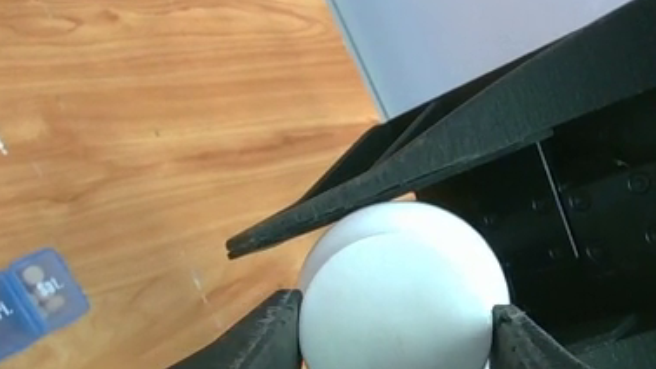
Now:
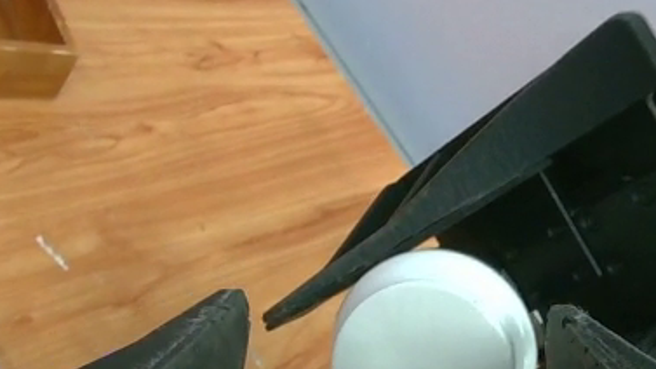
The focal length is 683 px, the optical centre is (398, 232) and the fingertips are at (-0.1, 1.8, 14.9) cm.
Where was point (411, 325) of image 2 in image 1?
[391, 281]
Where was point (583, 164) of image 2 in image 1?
[576, 140]
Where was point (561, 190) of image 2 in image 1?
[552, 163]
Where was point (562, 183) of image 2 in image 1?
[554, 156]
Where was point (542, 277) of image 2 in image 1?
[517, 248]
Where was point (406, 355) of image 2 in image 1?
[383, 312]
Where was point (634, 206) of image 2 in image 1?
[626, 193]
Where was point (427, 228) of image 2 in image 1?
[415, 180]
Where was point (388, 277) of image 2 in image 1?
[371, 225]
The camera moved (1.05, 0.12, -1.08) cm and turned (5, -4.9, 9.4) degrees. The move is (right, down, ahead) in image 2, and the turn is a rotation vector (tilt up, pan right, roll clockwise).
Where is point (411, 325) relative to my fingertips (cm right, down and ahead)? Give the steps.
Same point in image 1: (391, 281)
Lens distortion: small
Without the rotation = (391, 281) rotated by (-5, 4.9, -9.4) degrees = (463, 337)
Disparity in x = 463 - 411 = 52 px
Pixels from centre = 463 - 398 = 65 px
Depth = (focal length · move right - pixels from centre · move ahead) / disparity = (683 · 1.05 - 65 · (-1.08)) / 52 = (717.15 - (-70.2)) / 52 = 787.35 / 52 = 15.1 cm
Right of the camera = (x - centre x) · depth / focal length = (411 - 398) · 15.1 / 683 = 0.3 cm
Down from the camera = (y - centre y) · depth / focal length = (325 - 232) · 15.1 / 683 = 2.1 cm
From the fingertips = (right, down, depth) - fingertips = (0.3, 2.1, 15.1) - (-0.1, 1.8, 14.9) = (0.4, 0.3, 0.2) cm
Between the fingers? yes
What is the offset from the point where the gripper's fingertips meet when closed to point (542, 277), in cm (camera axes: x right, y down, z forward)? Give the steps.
Same point in image 1: (517, 248)
Lens distortion: small
Without the rotation = (517, 248) rotated by (-5, 4.9, -9.4) degrees = (585, 284)
Disparity in x = 585 - 542 = 43 px
Pixels from centre = 585 - 398 = 187 px
Depth = (focal length · move right - pixels from centre · move ahead) / disparity = (683 · 1.05 - 187 · (-1.08)) / 43 = (717.15 - (-201.96)) / 43 = 919.11 / 43 = 21.4 cm
Right of the camera = (x - centre x) · depth / focal length = (542 - 398) · 21.4 / 683 = 4.5 cm
Down from the camera = (y - centre y) · depth / focal length = (277 - 232) · 21.4 / 683 = 1.4 cm
From the fingertips = (right, down, depth) - fingertips = (4.5, 1.4, 21.4) - (-0.1, 1.8, 14.9) = (4.6, -0.4, 6.5) cm
Between the fingers? no
